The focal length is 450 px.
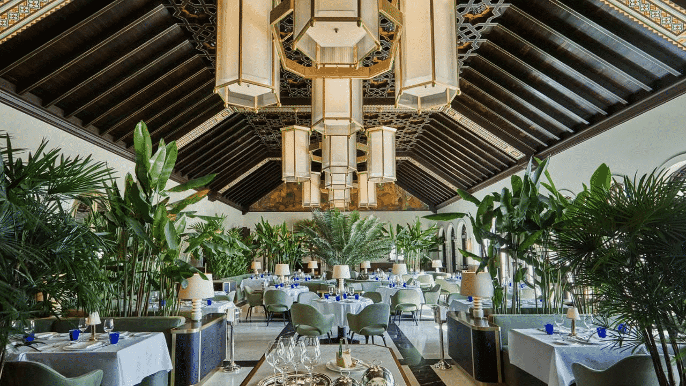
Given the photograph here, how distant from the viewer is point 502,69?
7.77 m

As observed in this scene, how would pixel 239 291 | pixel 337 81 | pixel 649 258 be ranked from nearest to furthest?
pixel 649 258
pixel 337 81
pixel 239 291

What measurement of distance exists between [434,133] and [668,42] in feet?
26.7

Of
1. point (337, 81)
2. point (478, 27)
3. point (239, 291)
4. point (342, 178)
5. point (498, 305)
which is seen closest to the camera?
point (337, 81)

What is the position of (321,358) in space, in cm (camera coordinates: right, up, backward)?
(-13, -99, -267)

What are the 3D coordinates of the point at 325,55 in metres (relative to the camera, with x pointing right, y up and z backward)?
(-0.12, 0.93, -3.02)

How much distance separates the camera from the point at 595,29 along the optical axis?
5.83 meters

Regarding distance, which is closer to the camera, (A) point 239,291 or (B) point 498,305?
(B) point 498,305

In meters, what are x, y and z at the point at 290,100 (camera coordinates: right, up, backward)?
(-1.19, 2.11, -10.16)

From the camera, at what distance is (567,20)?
19.6ft

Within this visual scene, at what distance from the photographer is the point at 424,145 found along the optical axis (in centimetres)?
1491

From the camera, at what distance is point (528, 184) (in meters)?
5.01

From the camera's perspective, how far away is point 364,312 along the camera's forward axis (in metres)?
6.18

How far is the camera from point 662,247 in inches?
87.9

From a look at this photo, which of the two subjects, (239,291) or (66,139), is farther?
(239,291)

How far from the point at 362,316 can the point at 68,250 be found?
436 cm

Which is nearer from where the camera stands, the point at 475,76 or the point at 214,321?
the point at 214,321

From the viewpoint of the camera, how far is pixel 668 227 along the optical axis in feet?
7.22

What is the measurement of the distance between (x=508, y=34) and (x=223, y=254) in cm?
929

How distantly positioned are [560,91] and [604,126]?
907 millimetres

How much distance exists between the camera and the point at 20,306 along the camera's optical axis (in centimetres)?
229

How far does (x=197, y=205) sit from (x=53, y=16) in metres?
9.64

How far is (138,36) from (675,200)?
273 inches
